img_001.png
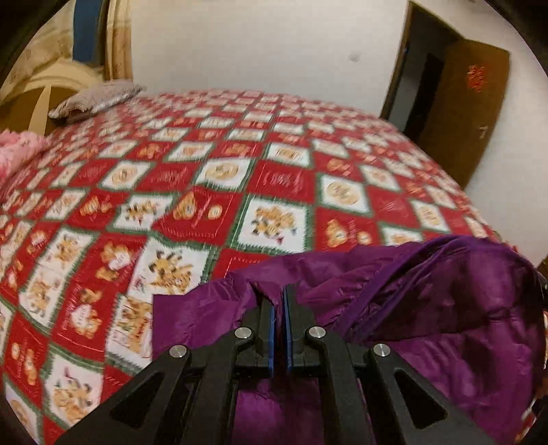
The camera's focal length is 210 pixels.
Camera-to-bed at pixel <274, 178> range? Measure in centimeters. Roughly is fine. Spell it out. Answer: thirty-one centimetres
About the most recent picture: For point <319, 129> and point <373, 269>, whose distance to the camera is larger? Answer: point <319, 129>
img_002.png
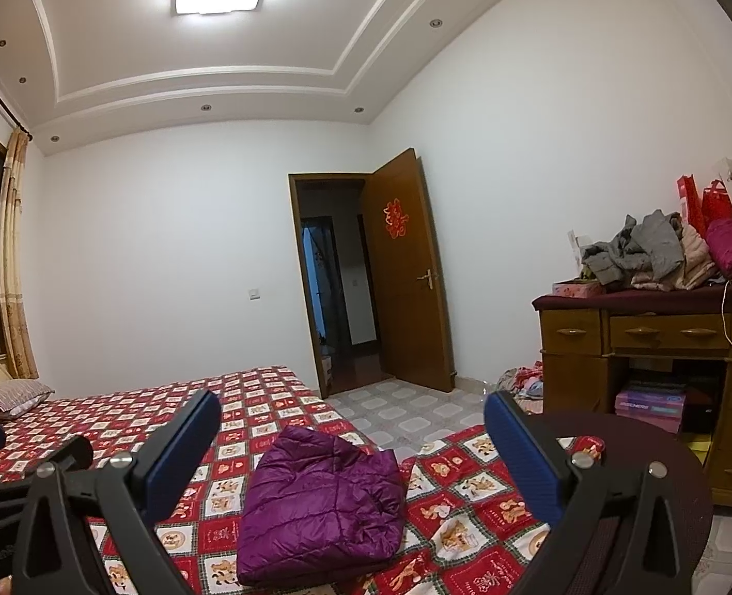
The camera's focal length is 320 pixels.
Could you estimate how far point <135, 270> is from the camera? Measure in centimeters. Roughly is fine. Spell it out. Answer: two hundred eleven centimetres
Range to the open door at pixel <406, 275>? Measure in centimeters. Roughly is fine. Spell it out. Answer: two hundred eighty-three centimetres
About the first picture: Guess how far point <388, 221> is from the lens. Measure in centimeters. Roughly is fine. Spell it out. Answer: twenty-nine centimetres
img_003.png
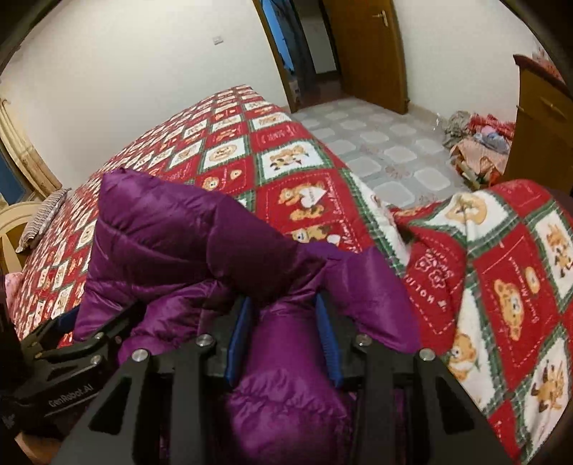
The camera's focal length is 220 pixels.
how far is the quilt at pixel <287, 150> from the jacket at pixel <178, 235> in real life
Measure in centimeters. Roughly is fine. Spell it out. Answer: twenty-four centimetres
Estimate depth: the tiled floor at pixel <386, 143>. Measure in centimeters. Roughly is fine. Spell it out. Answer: one hundred twenty-eight centimetres
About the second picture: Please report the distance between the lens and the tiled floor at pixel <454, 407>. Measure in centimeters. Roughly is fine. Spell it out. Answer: two hundred eighteen centimetres
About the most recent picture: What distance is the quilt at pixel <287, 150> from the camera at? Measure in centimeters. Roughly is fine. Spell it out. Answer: twenty-nine centimetres
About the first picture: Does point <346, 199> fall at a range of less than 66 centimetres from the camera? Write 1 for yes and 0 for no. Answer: 1
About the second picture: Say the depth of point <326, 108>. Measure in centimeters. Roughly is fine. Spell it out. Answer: two hundred seventy-six centimetres
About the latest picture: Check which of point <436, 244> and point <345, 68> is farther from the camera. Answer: point <345, 68>
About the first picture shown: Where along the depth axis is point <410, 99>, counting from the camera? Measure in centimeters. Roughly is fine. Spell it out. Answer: two hundred seventy-seven centimetres
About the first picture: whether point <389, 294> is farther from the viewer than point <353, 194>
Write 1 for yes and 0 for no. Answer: 0
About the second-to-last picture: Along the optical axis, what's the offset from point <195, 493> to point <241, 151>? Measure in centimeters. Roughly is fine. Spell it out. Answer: two hundred nine centimetres
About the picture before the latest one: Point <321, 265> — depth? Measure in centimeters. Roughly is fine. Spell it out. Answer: four hundred fifty-three centimetres
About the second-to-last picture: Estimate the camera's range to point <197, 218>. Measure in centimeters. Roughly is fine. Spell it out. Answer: two hundred thirty-nine centimetres
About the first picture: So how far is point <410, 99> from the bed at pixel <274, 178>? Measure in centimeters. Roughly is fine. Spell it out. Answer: four hundred thirty-six centimetres
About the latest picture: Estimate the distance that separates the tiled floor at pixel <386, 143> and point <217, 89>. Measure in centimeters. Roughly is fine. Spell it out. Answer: one hundred fifty-nine centimetres
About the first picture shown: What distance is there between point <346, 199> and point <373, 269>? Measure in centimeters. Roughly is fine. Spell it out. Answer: nineteen centimetres
